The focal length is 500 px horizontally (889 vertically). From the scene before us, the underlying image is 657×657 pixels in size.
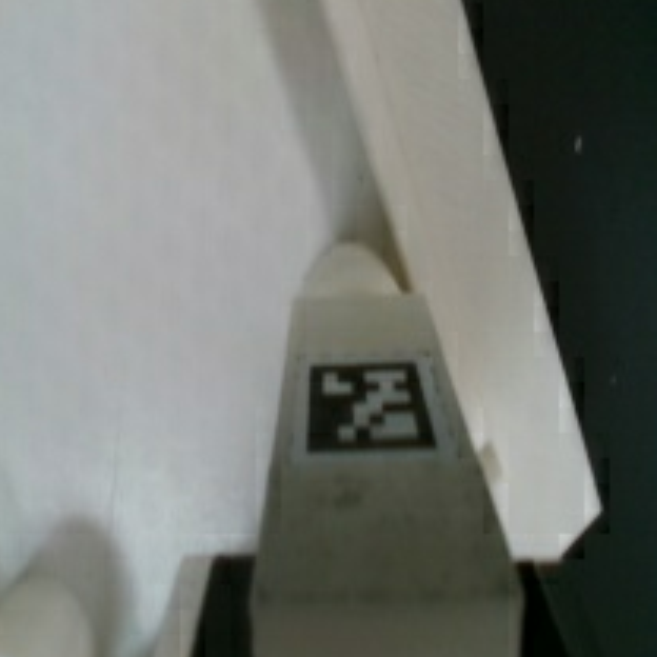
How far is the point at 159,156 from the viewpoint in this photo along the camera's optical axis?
143 millimetres

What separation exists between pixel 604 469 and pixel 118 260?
154mm

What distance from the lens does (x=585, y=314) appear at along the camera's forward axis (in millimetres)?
153

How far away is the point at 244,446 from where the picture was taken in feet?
0.505

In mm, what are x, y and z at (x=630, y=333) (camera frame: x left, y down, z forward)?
(-94, 1, 154)

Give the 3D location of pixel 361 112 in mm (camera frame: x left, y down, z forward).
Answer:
(-8, -29, 119)

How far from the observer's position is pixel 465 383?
0.419ft

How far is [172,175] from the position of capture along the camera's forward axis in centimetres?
14.4

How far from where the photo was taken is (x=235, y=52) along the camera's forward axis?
5.52 inches

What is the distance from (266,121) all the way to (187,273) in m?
0.034

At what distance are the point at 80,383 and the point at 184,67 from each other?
62 millimetres

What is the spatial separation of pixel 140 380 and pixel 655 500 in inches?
6.46

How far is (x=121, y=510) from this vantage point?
0.511 feet

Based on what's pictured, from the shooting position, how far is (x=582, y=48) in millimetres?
144

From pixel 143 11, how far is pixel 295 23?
0.137 feet

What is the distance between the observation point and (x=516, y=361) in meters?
0.127

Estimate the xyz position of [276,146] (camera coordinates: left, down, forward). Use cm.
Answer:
(1.5, -2.9, 14.4)
